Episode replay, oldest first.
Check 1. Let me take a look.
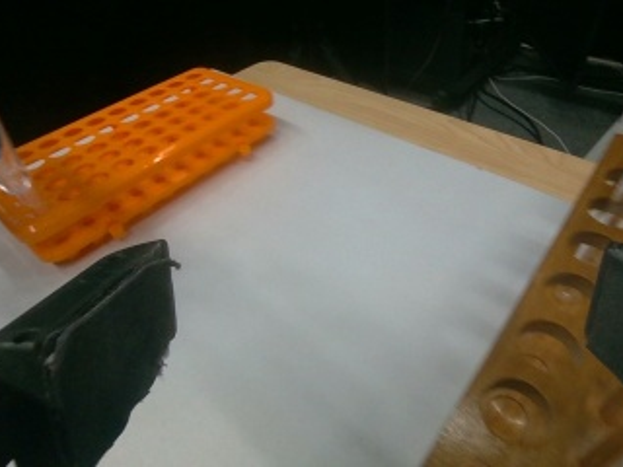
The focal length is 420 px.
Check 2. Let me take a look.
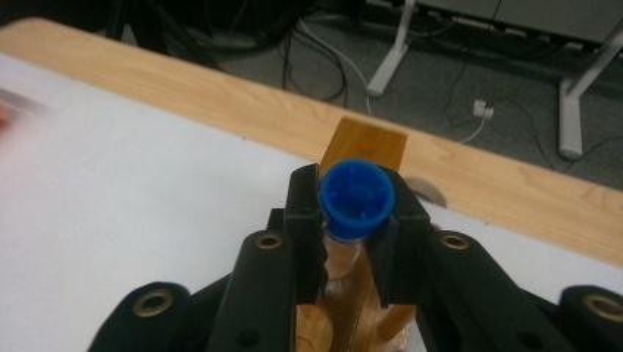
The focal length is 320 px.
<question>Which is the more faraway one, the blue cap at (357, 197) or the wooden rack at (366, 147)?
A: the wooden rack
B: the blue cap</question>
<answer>A</answer>
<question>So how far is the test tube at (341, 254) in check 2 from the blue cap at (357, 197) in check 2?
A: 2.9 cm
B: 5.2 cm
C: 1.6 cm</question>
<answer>C</answer>
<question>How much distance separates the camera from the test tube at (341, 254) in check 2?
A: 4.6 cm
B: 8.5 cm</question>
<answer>B</answer>
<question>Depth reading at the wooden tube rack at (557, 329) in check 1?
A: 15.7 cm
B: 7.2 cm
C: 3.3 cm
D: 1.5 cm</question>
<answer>A</answer>
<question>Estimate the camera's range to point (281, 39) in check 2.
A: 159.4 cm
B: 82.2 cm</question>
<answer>A</answer>
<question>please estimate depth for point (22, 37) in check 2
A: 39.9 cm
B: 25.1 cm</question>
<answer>A</answer>
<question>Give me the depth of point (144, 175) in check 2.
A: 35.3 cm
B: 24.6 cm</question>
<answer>B</answer>
